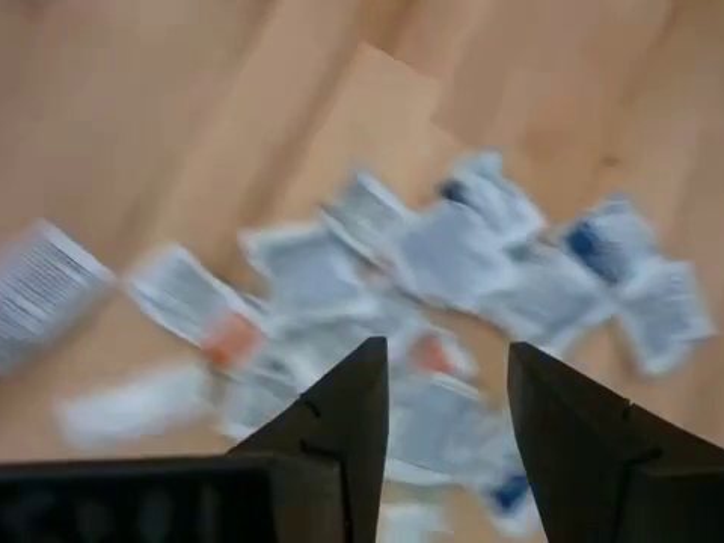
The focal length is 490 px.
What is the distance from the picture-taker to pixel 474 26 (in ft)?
0.792

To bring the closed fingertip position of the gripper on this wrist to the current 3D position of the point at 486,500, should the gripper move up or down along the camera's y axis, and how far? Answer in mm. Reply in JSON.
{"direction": "down", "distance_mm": 84}

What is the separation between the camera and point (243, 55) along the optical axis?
0.743ft

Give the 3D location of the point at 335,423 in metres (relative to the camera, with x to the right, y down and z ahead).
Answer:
(-0.003, 0.021, 0.068)

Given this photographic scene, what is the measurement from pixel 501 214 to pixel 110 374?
7.14 inches

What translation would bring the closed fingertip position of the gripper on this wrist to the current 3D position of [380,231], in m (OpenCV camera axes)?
(-0.012, -0.038, 0.115)

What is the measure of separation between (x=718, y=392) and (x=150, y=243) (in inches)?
11.23

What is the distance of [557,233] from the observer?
0.772 feet

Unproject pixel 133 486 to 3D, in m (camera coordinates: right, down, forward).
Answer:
(-0.017, 0.016, 0.037)

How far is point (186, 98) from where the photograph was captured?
222 millimetres

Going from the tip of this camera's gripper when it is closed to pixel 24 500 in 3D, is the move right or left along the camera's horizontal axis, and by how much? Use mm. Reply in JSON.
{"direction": "left", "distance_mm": 46}

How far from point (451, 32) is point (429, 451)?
0.200 m

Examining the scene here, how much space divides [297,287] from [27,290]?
0.104 meters

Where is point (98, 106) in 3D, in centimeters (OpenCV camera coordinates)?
(-11.0, -7.0, 21.7)

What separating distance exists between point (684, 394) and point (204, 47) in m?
0.285

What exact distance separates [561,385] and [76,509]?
2.69 inches

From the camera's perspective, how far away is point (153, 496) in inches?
1.47

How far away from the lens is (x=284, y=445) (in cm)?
6.3

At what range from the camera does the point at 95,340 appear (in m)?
0.207

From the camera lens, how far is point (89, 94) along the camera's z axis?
21.7 cm

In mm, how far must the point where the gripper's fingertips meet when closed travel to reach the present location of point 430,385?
114

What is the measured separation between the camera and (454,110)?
236mm
